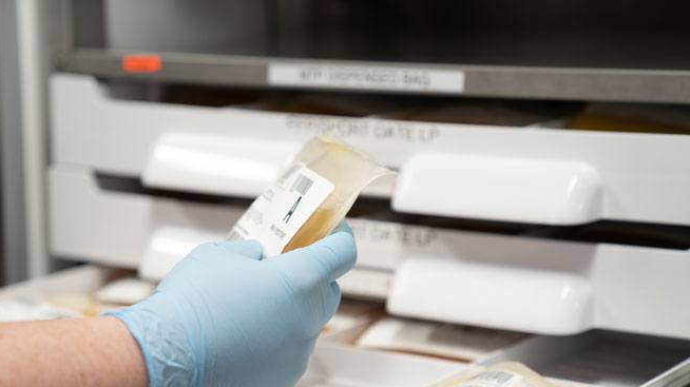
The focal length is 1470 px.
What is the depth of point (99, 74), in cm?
124.0
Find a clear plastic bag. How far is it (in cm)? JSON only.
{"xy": [309, 195], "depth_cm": 87.5}
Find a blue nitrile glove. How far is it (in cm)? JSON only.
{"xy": [235, 326], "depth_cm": 84.7}
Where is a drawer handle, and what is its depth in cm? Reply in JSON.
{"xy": [499, 189], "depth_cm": 100.4}
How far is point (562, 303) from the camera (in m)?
0.99
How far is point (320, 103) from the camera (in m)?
1.17
